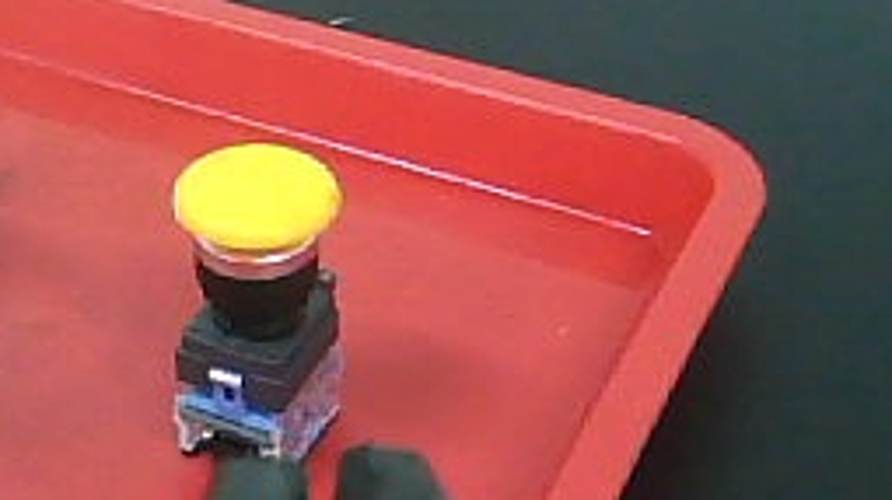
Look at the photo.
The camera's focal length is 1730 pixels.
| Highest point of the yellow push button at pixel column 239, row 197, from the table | 8.0cm |
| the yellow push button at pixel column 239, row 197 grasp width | 3.9cm |
